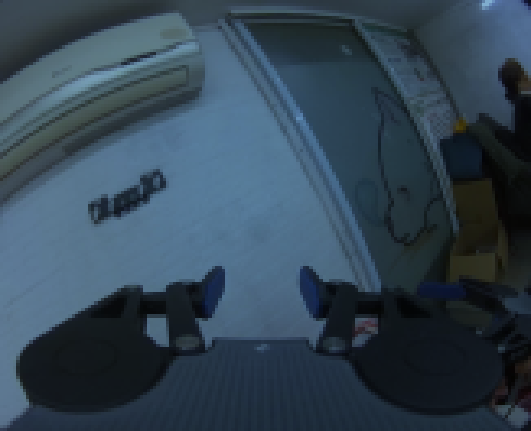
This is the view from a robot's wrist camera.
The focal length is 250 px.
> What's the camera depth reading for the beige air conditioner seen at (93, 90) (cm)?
~46.6 cm.
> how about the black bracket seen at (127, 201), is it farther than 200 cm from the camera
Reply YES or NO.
NO.
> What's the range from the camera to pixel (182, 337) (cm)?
~6.2 cm.
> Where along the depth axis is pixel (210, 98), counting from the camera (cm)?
~77.7 cm.
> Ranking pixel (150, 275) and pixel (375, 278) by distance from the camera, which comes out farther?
Pixel (375, 278).
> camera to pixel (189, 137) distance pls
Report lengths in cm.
~73.4 cm.
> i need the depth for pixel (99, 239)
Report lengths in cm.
~59.1 cm.
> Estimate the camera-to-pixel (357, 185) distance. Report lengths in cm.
~95.9 cm.
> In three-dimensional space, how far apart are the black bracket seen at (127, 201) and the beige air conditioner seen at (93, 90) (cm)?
~32.9 cm.
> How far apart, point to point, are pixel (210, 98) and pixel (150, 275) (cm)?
~60.6 cm.
